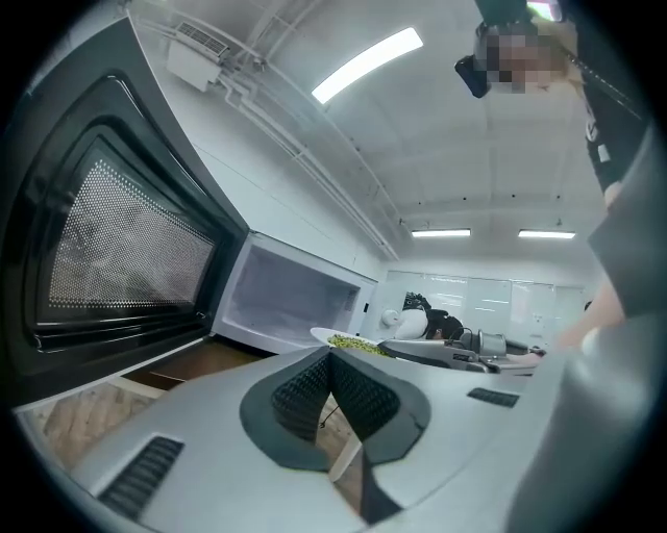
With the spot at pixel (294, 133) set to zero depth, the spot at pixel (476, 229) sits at 1.05 meters.
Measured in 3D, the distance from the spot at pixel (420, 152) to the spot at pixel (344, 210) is 1.85 meters.
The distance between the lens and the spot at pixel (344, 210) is 3.15 meters.
